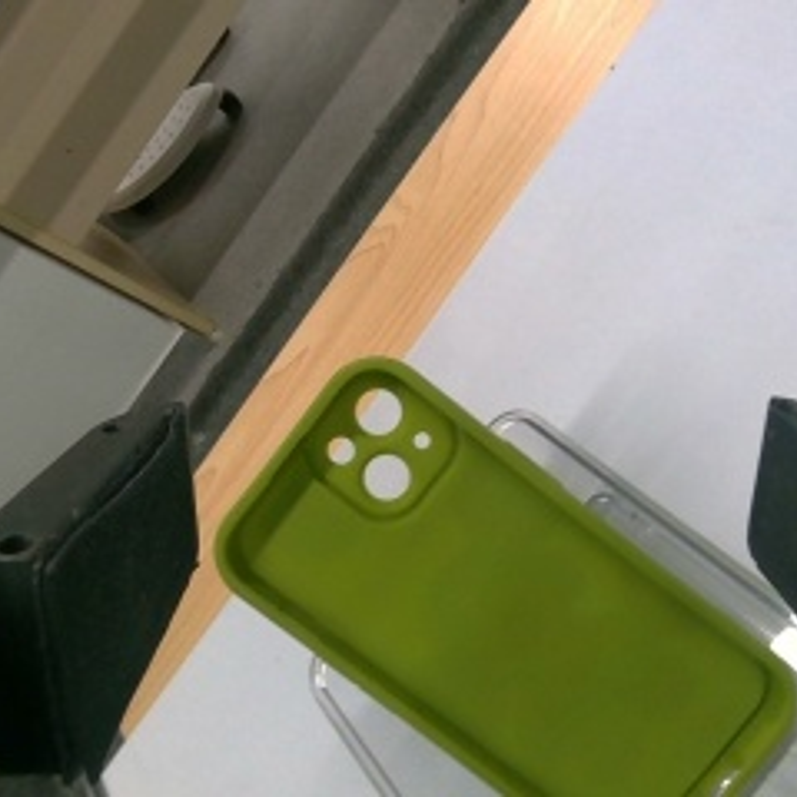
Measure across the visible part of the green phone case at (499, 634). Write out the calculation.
True size ≈ 7.5 cm
Edge pixels: (424, 733), (593, 512)
Size in the image = √((593 − 424)² + (733 − 512)²) = 278 px
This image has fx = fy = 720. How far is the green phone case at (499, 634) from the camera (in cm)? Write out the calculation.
Distance = focal length × true size ÷ size in the image = 720 × 7.5 ÷ 278 = 19.4 cm
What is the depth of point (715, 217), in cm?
26.5
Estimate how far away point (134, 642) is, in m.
0.081
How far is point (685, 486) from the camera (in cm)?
23.7
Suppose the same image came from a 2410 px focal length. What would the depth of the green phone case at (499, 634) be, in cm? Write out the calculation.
Distance = focal length × true size ÷ size in the image = 2410 × 7.5 ÷ 278 = 65.0 cm
